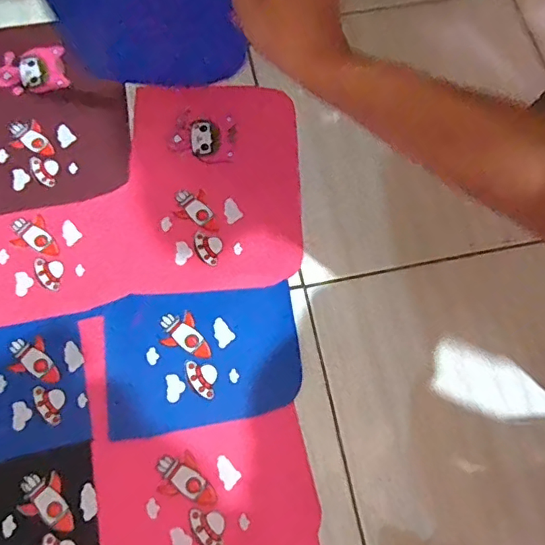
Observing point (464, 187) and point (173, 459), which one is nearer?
point (464, 187)

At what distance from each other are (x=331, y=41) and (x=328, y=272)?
0.937ft

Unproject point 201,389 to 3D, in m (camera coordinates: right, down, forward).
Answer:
(-0.079, 0.130, 0.553)

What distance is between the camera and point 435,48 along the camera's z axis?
69.8cm

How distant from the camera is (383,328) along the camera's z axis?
57.3 cm

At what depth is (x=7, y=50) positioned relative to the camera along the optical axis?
0.752 meters

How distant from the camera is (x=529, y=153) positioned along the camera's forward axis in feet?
1.068

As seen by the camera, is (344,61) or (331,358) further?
(331,358)

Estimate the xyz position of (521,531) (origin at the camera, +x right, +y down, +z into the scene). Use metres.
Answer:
(0.254, 0.265, 0.491)

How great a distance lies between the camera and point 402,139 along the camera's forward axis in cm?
37.4

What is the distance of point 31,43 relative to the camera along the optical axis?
0.754m

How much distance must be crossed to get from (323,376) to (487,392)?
18.1cm

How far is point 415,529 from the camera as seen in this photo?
1.622ft

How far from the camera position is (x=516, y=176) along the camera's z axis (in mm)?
339

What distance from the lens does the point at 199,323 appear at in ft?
1.917

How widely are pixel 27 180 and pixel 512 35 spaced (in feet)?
2.244

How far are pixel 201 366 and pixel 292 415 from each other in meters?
0.116

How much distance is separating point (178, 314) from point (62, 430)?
175 millimetres

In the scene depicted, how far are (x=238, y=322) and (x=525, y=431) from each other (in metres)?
0.335

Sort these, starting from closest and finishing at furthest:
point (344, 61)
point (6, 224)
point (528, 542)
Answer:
point (344, 61) → point (528, 542) → point (6, 224)

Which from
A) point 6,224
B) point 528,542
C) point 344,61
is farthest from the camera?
point 6,224

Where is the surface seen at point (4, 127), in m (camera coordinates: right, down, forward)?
(-0.352, -0.188, 0.687)
